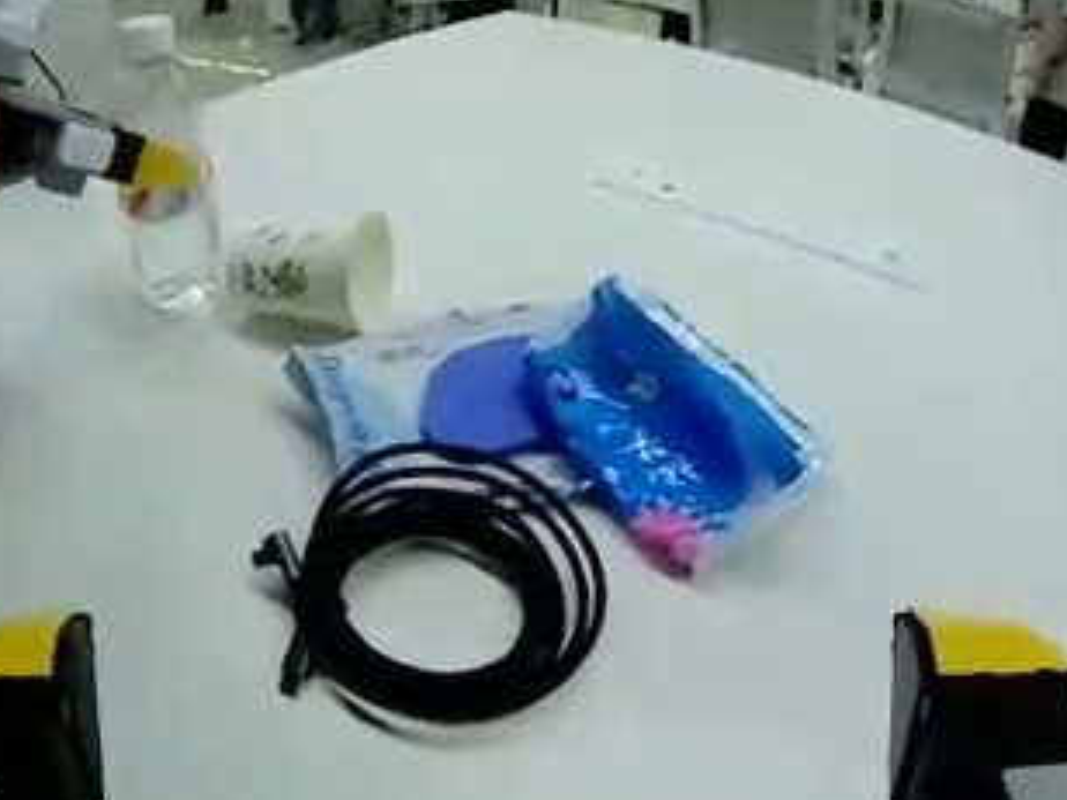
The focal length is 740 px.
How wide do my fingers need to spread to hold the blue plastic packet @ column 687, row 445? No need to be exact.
0.09 m or so.
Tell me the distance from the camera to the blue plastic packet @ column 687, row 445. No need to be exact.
That's 0.32 m.
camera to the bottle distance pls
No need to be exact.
It's about 0.40 m away.
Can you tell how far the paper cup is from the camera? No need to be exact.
I'd estimate 0.38 m.
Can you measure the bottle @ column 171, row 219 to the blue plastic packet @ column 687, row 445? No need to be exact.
Somewhere around 0.31 m.
